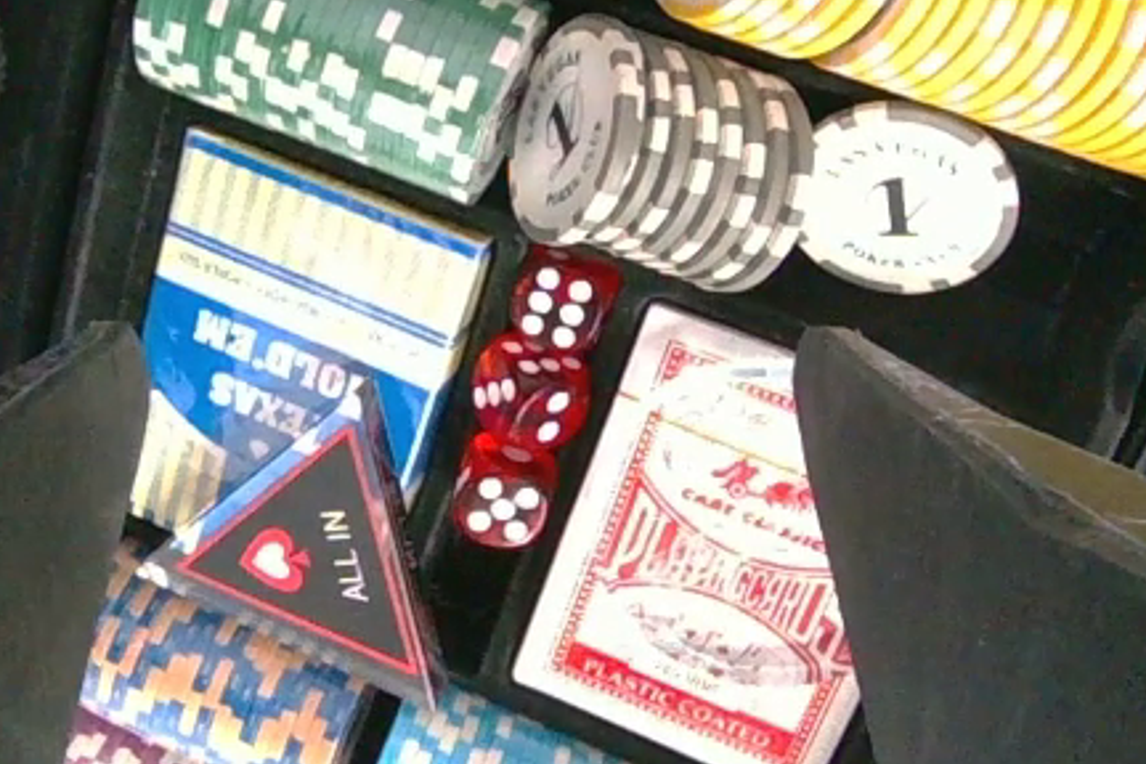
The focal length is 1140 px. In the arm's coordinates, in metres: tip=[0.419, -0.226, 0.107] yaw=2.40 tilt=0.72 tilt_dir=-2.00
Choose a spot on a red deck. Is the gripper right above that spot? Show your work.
Red deck: pixel (699, 571)
Spot straight below the gripper: (543, 253)
Error right in the picture ≈ 0.028 m
Error up in the picture ≈ -0.065 m
Picture right, in the arm's axes = (cos(yaw), sin(yaw)) = (cos(2.40), sin(2.40)) = (-0.737, 0.675)
Picture up, in the arm's axes = (-sin(yaw), cos(yaw)) = (-0.675, -0.737)
Move = error right × picture right + error up × picture up = 0.028 × (-0.737, 0.675) + (-0.065) × (-0.675, -0.737) = (0.023, 0.067) m
New position = tip + move = (0.419, -0.226) + (0.023, 0.067) = (0.442, -0.159) m
Length of the move = √(0.023² + 0.067²) = 0.071 m
Lined up (within 0.02 m)? 0.071 ≥ 0.02, so no
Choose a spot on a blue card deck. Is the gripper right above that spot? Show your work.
Blue card deck: pixel (314, 277)
Spot straight below the gripper: (543, 253)
Error right in the picture ≈ -0.049 m
Error up in the picture ≈ -0.011 m
Picture right, in the arm's axes = (cos(yaw), sin(yaw)) = (cos(2.40), sin(2.40)) = (-0.737, 0.675)
Picture up, in the arm's axes = (-sin(yaw), cos(yaw)) = (-0.675, -0.737)
Move = error right × picture right + error up × picture up = -0.049 × (-0.737, 0.675) + (-0.011) × (-0.675, -0.737) = (0.044, -0.025) m
New position = tip + move = (0.419, -0.226) + (0.044, -0.025) = (0.463, -0.251) m
Length of the move = √(0.044² + (-0.025)²) = 0.051 m
Lined up (within 0.02 m)? 0.051 ≥ 0.02, so no
